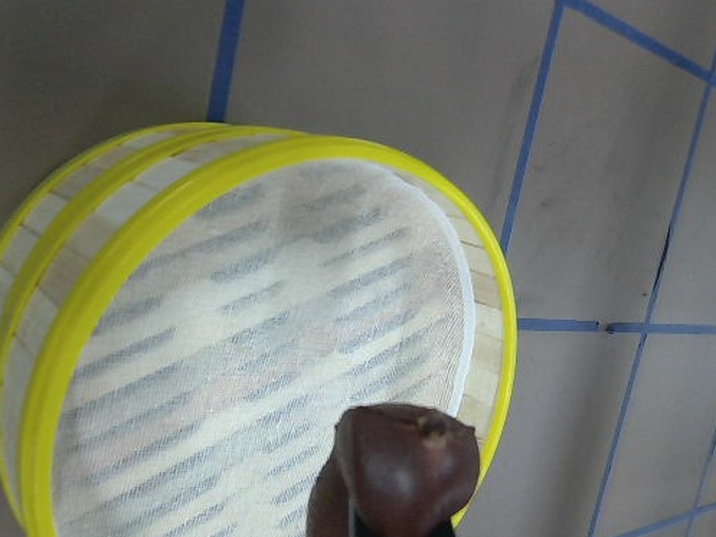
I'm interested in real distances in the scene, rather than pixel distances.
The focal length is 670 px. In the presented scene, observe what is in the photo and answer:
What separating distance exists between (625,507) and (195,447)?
59.8 centimetres

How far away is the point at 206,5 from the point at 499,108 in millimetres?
218

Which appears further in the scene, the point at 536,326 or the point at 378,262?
the point at 536,326

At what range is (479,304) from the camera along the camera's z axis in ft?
1.072

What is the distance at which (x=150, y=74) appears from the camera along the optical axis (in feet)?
1.025

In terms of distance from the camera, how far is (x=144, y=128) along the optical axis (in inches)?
12.22

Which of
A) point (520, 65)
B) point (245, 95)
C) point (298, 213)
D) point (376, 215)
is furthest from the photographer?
point (520, 65)

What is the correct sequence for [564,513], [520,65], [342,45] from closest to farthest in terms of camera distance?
[342,45] → [520,65] → [564,513]

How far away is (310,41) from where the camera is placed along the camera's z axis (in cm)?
36.0

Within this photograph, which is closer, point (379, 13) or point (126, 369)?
point (126, 369)

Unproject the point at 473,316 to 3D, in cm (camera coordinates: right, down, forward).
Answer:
(5.7, 2.4, 33.2)

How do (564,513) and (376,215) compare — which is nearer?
(376,215)

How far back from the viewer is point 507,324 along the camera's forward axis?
1.051 ft

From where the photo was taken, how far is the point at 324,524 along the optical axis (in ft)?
0.511

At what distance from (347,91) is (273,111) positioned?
1.98 inches

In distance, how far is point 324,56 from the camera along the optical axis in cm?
36.8

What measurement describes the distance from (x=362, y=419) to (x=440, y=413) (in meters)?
0.019

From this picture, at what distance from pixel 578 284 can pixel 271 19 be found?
347 mm

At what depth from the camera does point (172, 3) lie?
312 mm

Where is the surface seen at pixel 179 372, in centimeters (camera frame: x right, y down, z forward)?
(-6.9, 4.0, 25.7)

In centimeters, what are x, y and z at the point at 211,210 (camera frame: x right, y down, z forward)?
(-5.5, -2.1, 24.8)

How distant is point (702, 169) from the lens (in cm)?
64.9

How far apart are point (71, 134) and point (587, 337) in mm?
459
